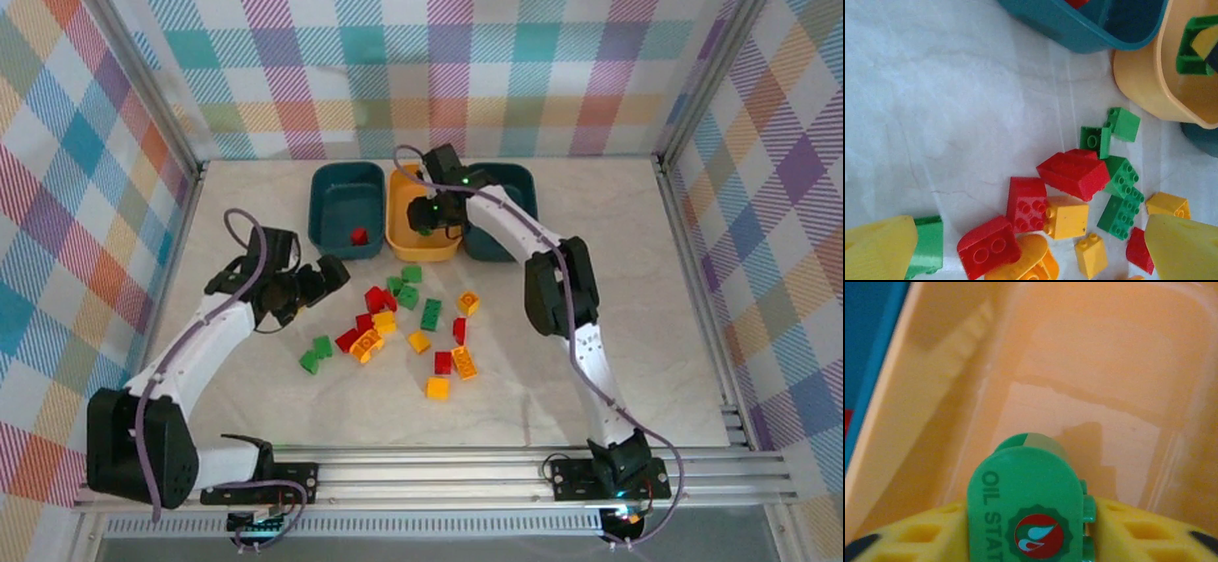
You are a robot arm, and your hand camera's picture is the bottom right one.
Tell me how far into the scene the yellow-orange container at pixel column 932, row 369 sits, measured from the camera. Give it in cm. ~12 cm
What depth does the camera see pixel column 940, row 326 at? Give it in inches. ~5 in
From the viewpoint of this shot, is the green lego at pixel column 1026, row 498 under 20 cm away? yep
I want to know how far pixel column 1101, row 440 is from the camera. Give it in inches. ~6 in
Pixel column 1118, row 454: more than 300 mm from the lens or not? nope
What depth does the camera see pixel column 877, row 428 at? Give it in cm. ~10 cm
